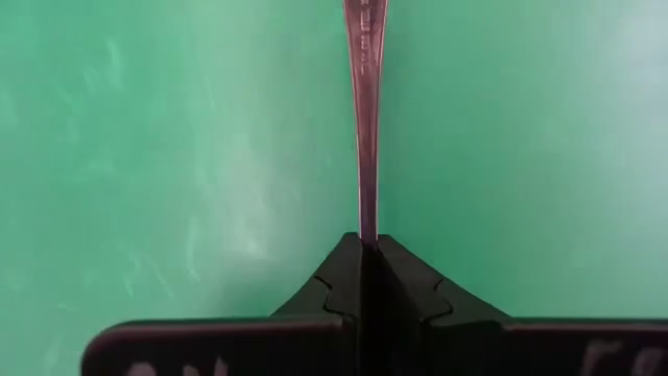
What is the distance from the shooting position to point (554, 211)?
0.420 feet

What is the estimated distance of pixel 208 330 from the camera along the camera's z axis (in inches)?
1.38

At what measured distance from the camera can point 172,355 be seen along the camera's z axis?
3.6 centimetres

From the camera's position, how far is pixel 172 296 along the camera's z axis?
5.09 inches

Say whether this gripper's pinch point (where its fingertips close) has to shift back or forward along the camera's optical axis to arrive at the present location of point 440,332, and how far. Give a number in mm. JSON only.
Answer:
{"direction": "back", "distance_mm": 57}

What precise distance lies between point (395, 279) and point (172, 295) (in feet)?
0.31

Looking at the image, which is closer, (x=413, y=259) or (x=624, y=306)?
(x=413, y=259)

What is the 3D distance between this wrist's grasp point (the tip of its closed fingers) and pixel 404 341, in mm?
41

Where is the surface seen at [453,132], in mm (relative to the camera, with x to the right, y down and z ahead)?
(45, -23, 131)

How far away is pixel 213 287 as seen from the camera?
12.9 centimetres

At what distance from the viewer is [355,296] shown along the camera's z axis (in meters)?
0.07

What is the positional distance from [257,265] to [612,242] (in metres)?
0.13

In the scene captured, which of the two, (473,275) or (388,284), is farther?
(473,275)

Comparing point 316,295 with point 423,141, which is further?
point 423,141

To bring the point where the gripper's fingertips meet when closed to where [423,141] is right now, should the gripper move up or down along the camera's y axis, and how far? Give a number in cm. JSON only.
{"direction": "up", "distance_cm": 3.8}

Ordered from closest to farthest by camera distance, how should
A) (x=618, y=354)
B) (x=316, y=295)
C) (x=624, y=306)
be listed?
1. (x=618, y=354)
2. (x=316, y=295)
3. (x=624, y=306)

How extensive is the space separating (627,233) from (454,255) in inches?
2.58

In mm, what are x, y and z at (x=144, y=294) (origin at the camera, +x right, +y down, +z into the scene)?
(-75, 40, 130)

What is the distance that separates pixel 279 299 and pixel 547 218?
4.19 inches

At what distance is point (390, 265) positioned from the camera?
0.08 m

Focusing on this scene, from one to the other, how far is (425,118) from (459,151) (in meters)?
0.02

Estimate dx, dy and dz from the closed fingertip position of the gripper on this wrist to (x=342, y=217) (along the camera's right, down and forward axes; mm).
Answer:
(-8, -9, 18)

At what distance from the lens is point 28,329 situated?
0.13 m

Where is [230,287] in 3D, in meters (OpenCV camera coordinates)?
(-0.041, 0.037, 0.129)

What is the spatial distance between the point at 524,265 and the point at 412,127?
0.07 m

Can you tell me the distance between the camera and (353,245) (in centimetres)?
9.6

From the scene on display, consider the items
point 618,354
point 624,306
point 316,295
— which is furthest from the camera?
point 624,306
